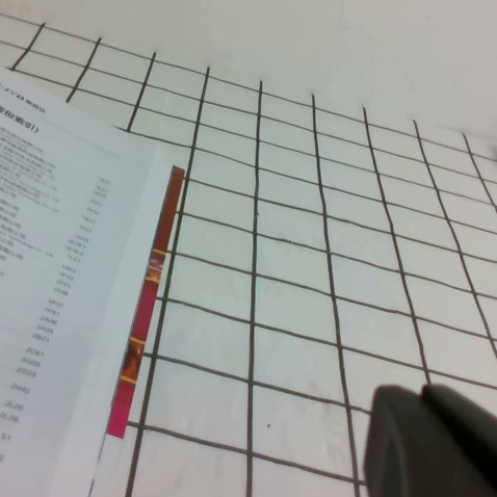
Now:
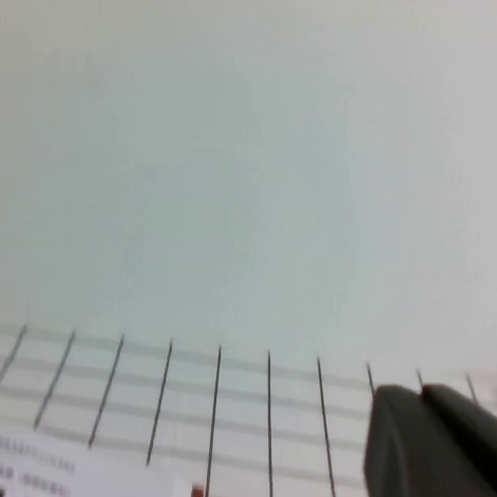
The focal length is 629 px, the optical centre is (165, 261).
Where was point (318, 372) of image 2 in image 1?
[312, 105]
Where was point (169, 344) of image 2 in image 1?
[153, 54]
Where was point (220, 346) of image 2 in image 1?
[209, 67]
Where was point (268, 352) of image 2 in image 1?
[260, 81]
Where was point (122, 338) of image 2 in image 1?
[99, 39]
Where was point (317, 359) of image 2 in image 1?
[312, 94]
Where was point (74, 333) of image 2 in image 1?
[45, 24]
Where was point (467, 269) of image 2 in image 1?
out of view
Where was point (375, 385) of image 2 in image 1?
[369, 128]
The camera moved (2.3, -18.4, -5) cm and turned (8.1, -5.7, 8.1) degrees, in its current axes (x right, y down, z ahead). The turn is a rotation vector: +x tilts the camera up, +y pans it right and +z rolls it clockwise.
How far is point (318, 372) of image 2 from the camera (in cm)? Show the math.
Same point in image 1: (312, 105)
Lens distortion: small
Without the rotation = (312, 105) rotated by (-8.1, 5.7, -8.1) degrees = (357, 170)
Disparity in y = 170 - 372 = -202 px
Pixels from centre = 170 - 261 = -91 px
Depth = (focal length × move down - pixels from centre × move ahead) / disparity = (629 × (-18.4) - (-91) × (-5)) / (-202) = (-11573.6 - 455) / (-202) = -12028.6 / (-202) = 59.5 cm
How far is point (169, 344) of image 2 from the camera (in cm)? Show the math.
Same point in image 1: (153, 54)
Lens distortion: small
Without the rotation = (153, 54) rotated by (-8.1, 5.7, -8.1) degrees = (193, 148)
Disparity in y = 148 - 344 = -196 px
Pixels from centre = 148 - 261 = -113 px
Depth = (focal length × move down - pixels from centre × move ahead) / disparity = (629 × (-18.4) - (-113) × (-5)) / (-196) = (-11573.6 - 565) / (-196) = -12138.6 / (-196) = 61.9 cm
